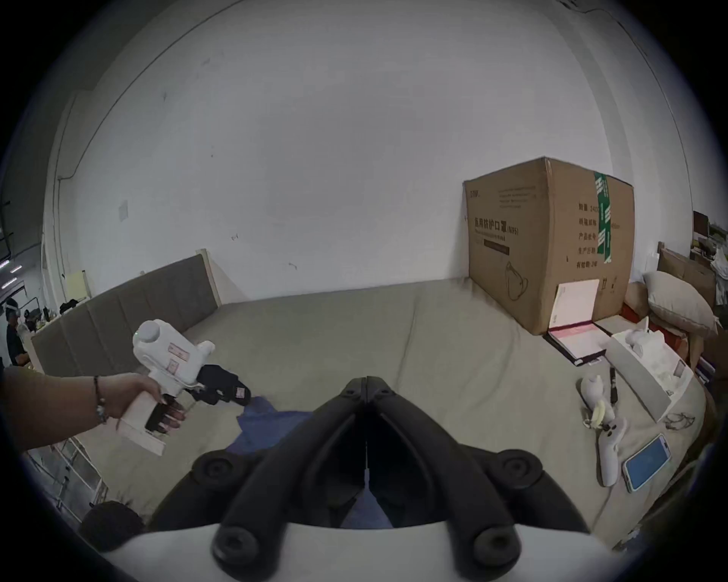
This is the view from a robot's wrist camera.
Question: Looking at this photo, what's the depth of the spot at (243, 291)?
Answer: Roughly 46.6 inches

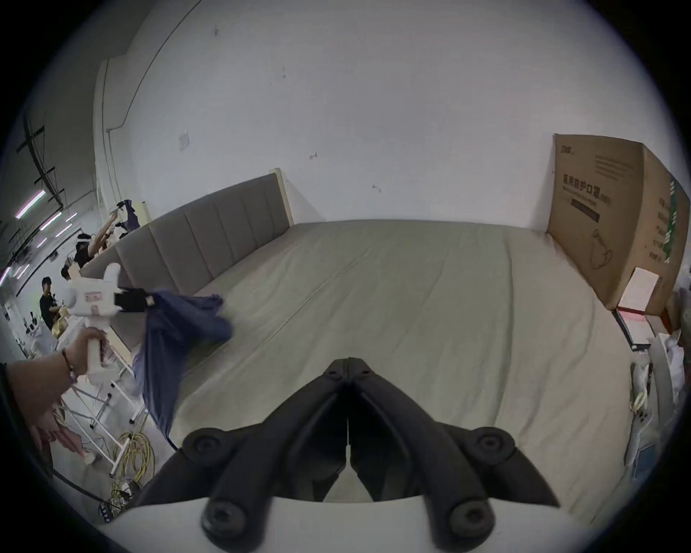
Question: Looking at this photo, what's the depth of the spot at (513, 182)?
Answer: Roughly 26.3 inches

